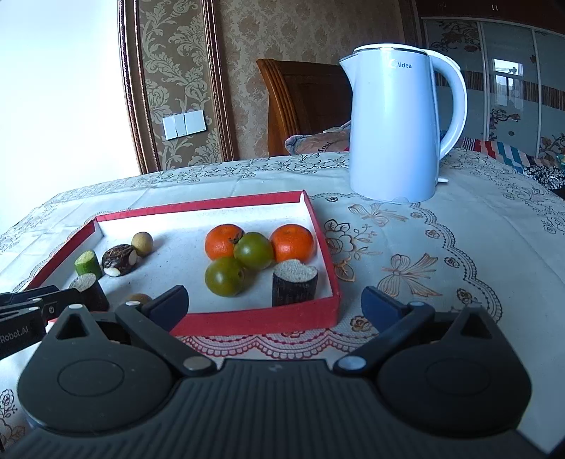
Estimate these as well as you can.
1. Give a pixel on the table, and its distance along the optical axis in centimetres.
(441,247), 24.1 centimeters
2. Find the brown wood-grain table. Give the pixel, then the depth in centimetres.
Brown wood-grain table not found
